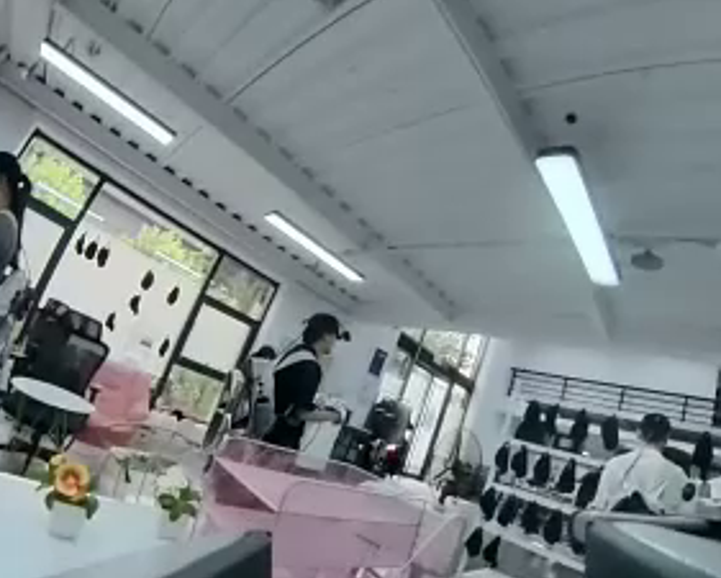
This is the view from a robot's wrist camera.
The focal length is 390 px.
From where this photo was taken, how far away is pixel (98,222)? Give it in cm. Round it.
417 centimetres

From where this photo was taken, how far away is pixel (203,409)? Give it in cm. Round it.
493 centimetres

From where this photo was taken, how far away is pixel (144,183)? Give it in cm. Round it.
441 centimetres

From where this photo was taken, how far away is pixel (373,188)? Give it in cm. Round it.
318 centimetres

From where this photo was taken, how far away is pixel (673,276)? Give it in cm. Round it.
235 centimetres

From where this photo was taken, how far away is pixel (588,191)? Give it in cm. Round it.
168 centimetres

